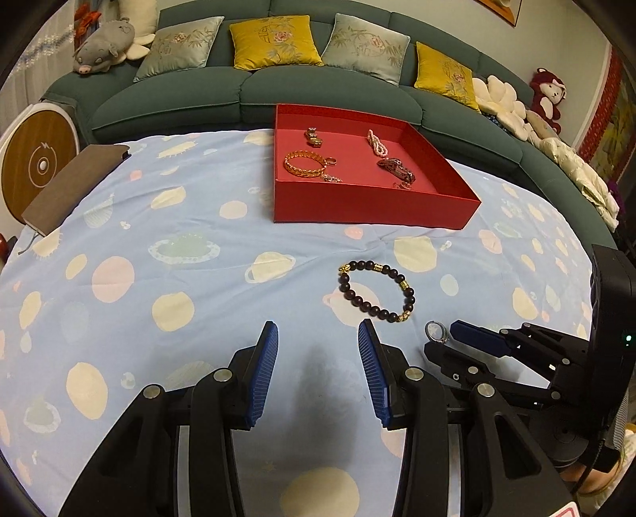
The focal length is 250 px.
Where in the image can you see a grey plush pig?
(105, 46)

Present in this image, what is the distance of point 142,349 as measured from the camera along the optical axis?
14.2 centimetres

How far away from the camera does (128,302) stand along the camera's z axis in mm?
160

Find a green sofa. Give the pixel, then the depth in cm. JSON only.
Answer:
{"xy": [254, 92], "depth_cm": 68.3}

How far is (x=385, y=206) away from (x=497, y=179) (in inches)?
16.68

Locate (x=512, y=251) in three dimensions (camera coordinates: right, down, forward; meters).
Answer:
(0.287, -0.024, 0.284)

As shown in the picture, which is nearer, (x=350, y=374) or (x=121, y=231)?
(x=350, y=374)

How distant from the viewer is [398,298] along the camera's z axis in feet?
0.678

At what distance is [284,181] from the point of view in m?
0.197

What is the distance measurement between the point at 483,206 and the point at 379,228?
0.767 feet

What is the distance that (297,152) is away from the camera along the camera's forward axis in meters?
0.314

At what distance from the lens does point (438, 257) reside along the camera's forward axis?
242 mm

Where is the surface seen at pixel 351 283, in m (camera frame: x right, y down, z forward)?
(0.028, 0.014, 0.209)

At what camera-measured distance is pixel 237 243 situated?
0.215 meters

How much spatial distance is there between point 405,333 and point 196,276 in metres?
0.178

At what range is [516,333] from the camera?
0.141 meters

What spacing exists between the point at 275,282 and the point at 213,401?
0.137 meters

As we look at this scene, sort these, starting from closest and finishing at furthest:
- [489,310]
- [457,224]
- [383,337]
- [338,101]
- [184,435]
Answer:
[184,435]
[383,337]
[489,310]
[457,224]
[338,101]
